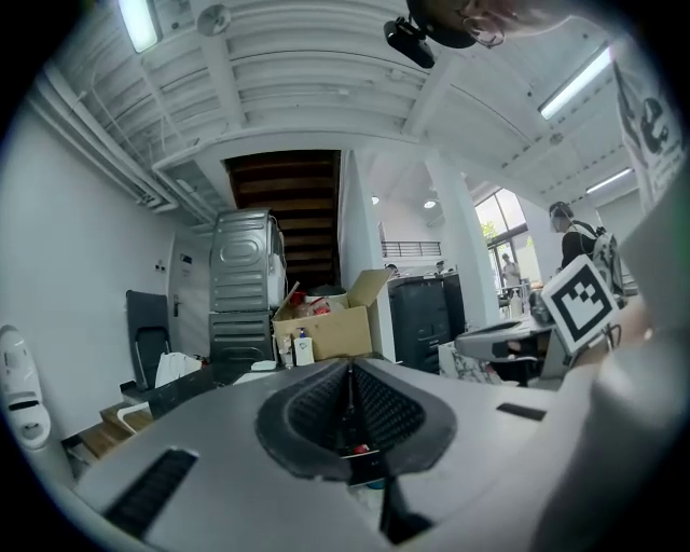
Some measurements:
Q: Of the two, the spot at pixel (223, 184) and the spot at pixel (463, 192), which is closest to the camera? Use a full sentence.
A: Checking the spot at pixel (223, 184) against the spot at pixel (463, 192), the one with less depth is the spot at pixel (463, 192).
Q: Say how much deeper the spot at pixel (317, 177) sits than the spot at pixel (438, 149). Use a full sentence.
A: From the viewpoint, the spot at pixel (317, 177) is farther than the spot at pixel (438, 149) by approximately 46 centimeters.
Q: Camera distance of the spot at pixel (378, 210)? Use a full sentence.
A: The spot at pixel (378, 210) is at a depth of 514 centimeters.
